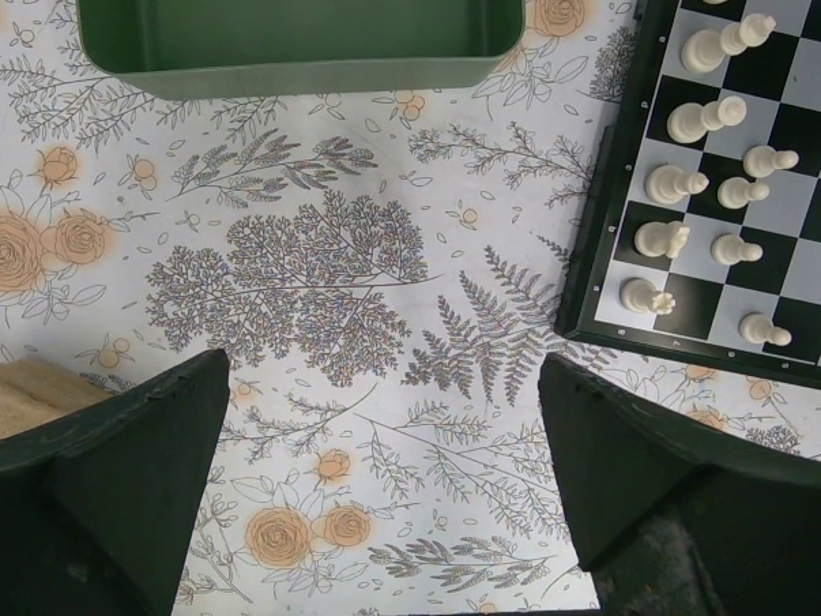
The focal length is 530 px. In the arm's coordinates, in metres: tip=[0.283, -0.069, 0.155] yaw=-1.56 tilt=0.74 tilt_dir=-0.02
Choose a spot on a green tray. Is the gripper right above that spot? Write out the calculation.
Green tray: at (187, 30)
Going straight down, the gripper lands at: (374, 296)
Error right in the image ≈ -0.097 m
Error up in the image ≈ 0.136 m
Image right, in the arm's axes = (cos(yaw), sin(yaw)) = (cos(-1.56), sin(-1.56)) = (0.011, -1.000)
Image up, in the arm's axes = (-sin(yaw), cos(yaw)) = (1.000, 0.011)
Move = error right · image right + error up · image up = -0.097 · (0.011, -1.000) + 0.136 · (1.000, 0.011) = (0.135, 0.098) m
Target = tip + move = (0.283, -0.069) + (0.135, 0.098) = (0.418, 0.029) m
Length of the move = √(0.135² + 0.098²) = 0.167 m
Lined up (within 0.02 m)? 0.167 ≥ 0.02, so no
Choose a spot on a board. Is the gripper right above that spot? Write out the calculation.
Board: at (776, 77)
Going straight down, the gripper lands at: (374, 296)
Error right in the image ≈ 0.201 m
Error up in the image ≈ 0.116 m
Image right, in the arm's axes = (cos(yaw), sin(yaw)) = (cos(-1.56), sin(-1.56)) = (0.011, -1.000)
Image up, in the arm's axes = (-sin(yaw), cos(yaw)) = (1.000, 0.011)
Move = error right · image right + error up · image up = 0.201 · (0.011, -1.000) + 0.116 · (1.000, 0.011) = (0.118, -0.200) m
Target = tip + move = (0.283, -0.069) + (0.118, -0.200) = (0.401, -0.269) m
Length of the move = √(0.118² + (-0.200)²) = 0.232 m
Lined up (within 0.02 m)? 0.232 ≥ 0.02, so no
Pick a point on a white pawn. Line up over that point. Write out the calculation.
White pawn: at (756, 329)
Going straight down, the gripper lands at: (374, 296)
Error right in the image ≈ 0.201 m
Error up in the image ≈ -0.012 m
Image right, in the arm's axes = (cos(yaw), sin(yaw)) = (cos(-1.56), sin(-1.56)) = (0.011, -1.000)
Image up, in the arm's axes = (-sin(yaw), cos(yaw)) = (1.000, 0.011)
Move = error right · image right + error up · image up = 0.201 · (0.011, -1.000) + (-0.012) · (1.000, 0.011) = (-0.010, -0.201) m
Target = tip + move = (0.283, -0.069) + (-0.010, -0.201) = (0.273, -0.270) m
Length of the move = √((-0.010)² + (-0.201)²) = 0.201 m
Lined up before moving (within 0.02 m)? 0.201 ≥ 0.02, so no
